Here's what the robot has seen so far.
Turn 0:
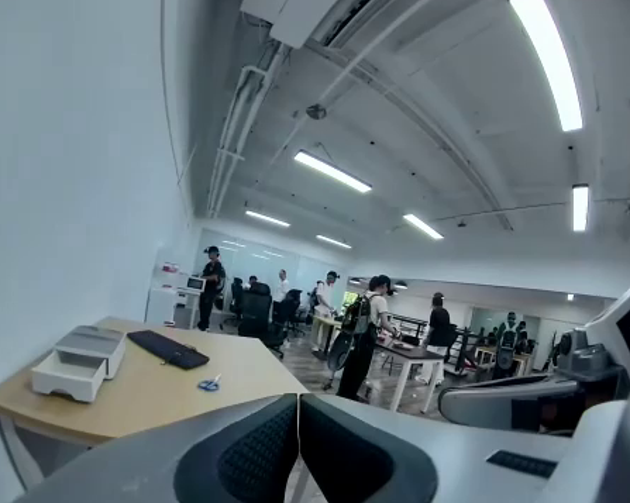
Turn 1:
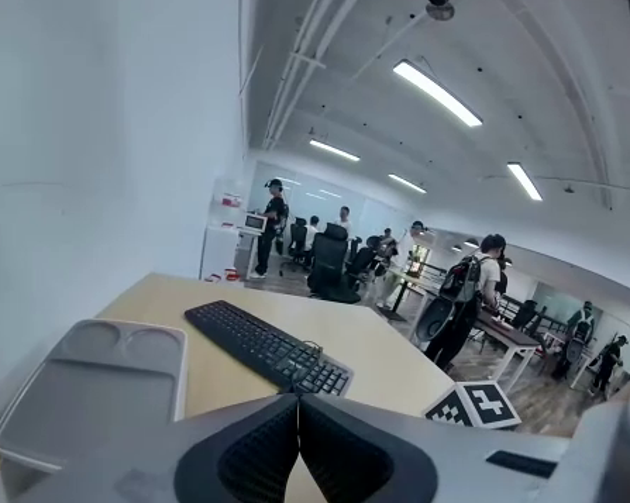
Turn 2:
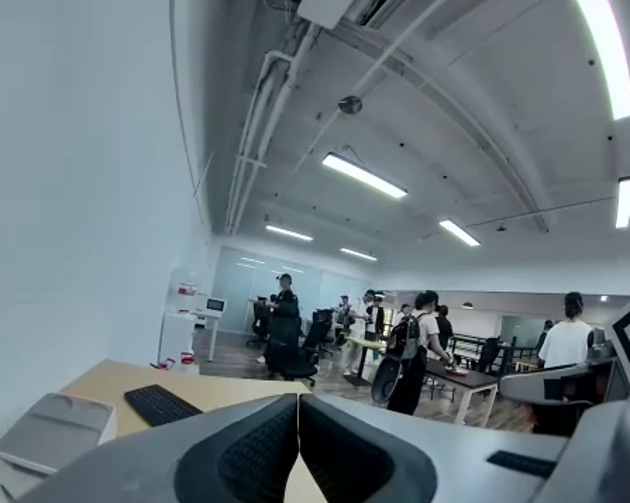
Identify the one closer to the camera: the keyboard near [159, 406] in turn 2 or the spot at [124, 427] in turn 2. spot at [124, 427] in turn 2
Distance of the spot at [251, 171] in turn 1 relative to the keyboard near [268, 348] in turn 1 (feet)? 16.5
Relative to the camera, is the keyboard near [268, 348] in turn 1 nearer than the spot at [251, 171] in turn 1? yes
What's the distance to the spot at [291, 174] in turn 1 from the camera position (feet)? 16.3
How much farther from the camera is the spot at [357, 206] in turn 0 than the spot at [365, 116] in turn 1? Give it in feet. 4.3
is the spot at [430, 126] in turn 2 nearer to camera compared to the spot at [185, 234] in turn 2 no
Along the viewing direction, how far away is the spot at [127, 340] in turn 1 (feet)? 0.7
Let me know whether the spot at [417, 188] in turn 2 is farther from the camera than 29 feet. no
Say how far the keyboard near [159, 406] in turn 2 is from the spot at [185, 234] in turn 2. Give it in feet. 6.5
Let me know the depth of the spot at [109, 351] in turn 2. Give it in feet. 2.1
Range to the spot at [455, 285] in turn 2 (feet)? 15.0
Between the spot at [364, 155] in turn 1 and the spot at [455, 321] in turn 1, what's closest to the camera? spot at [455, 321] in turn 1
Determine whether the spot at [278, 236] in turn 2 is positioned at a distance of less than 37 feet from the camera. yes
